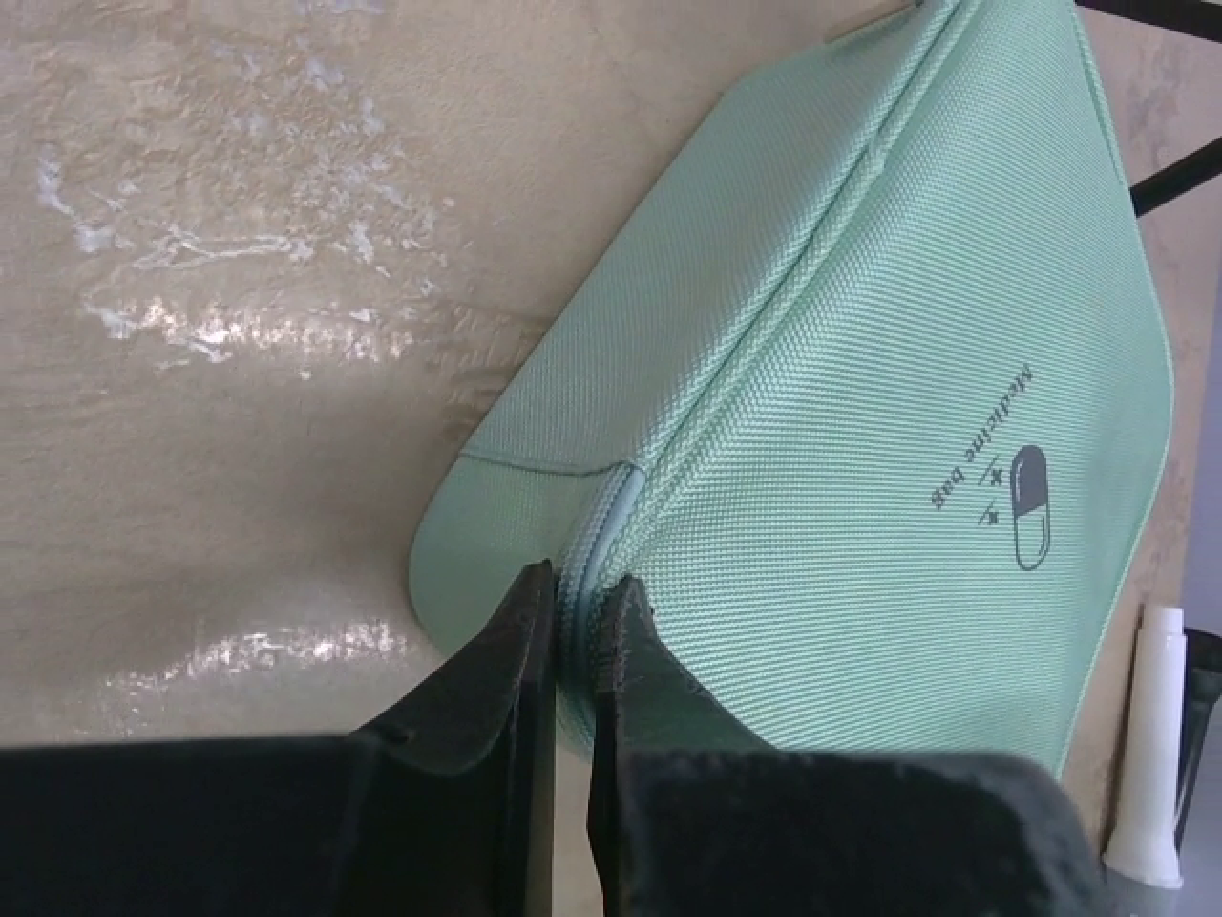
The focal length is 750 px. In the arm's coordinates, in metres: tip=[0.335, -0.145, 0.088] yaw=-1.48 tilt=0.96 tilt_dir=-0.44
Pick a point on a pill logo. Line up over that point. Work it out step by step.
Pill logo: at (1028, 469)
Where the gripper would land: (431, 537)
Gap right in the picture ≈ 0.139 m
Gap up in the picture ≈ 0.019 m
Picture right, in the arm's axes = (cos(yaw), sin(yaw)) = (cos(-1.48), sin(-1.48)) = (0.091, -0.996)
Picture up, in the arm's axes = (-sin(yaw), cos(yaw)) = (0.996, 0.091)
Move = gap right × picture right + gap up × picture up = 0.139 × (0.091, -0.996) + 0.019 × (0.996, 0.091) = (0.032, -0.137) m
Target = tip + move = (0.335, -0.145) + (0.032, -0.137) = (0.367, -0.282) m
Length of the move = √(0.032² + (-0.137)²) = 0.141 m
Lined up already (within 0.02 m)? 0.141 ≥ 0.02, so no
